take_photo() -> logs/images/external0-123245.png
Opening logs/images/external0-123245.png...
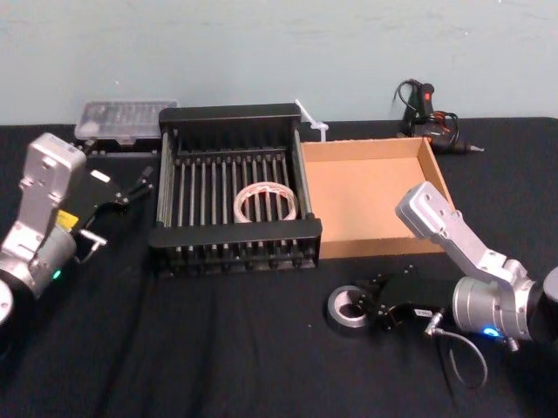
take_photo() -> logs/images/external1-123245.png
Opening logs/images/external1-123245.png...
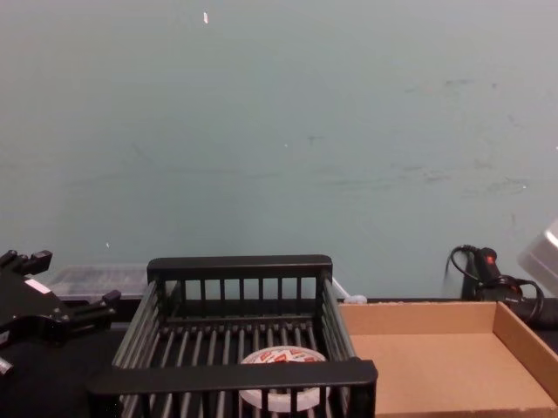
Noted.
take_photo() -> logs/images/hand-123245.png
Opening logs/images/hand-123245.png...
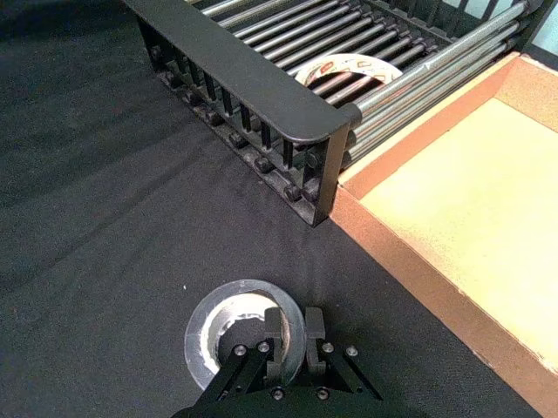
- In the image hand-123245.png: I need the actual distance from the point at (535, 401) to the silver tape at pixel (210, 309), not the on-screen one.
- About 16.5 cm.
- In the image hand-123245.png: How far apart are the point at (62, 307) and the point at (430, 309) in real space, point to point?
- It comes to 21.2 cm.
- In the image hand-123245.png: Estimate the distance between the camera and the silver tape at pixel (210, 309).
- The depth is 18.3 cm.
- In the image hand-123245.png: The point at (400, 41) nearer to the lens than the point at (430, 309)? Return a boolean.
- False
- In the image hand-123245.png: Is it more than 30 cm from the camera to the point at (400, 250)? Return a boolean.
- False
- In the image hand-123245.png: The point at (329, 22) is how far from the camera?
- The camera is 35.4 cm from the point at (329, 22).
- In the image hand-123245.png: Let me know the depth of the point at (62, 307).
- That's 19.9 cm.
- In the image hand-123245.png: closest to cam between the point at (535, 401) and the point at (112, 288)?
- The nearer one is the point at (535, 401).
